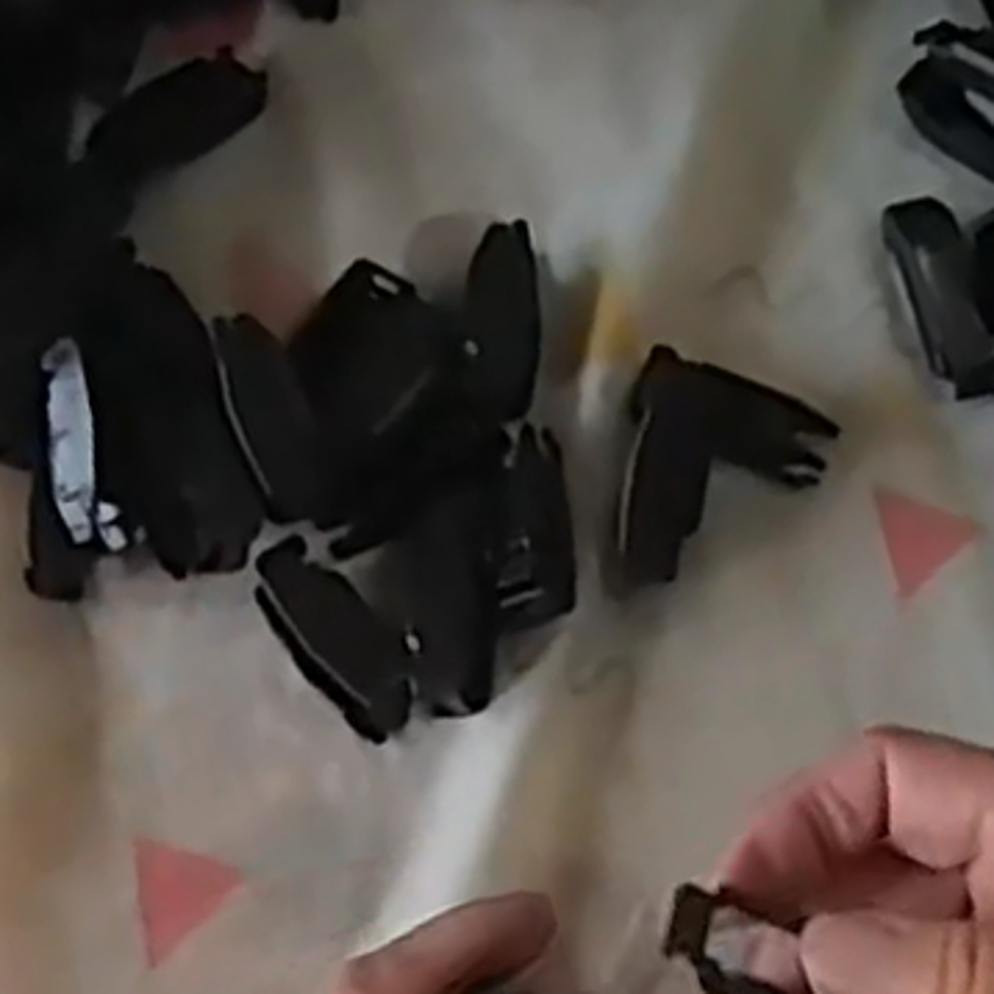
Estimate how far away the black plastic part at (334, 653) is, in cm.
40.3
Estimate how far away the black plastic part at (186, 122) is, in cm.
46.5
